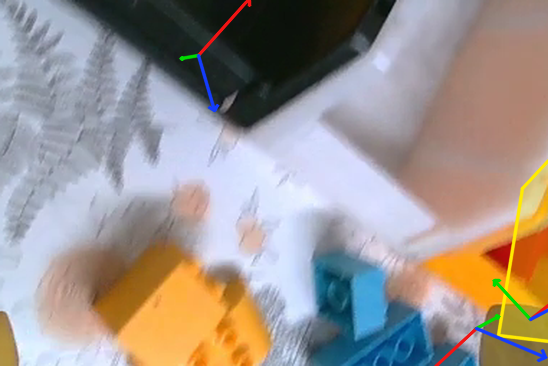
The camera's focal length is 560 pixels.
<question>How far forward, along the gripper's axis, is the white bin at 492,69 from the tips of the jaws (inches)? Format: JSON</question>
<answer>{"estimate_in": 8.2}</answer>
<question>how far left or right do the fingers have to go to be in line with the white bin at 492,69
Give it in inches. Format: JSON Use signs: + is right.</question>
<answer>{"right_in": 5.2}</answer>
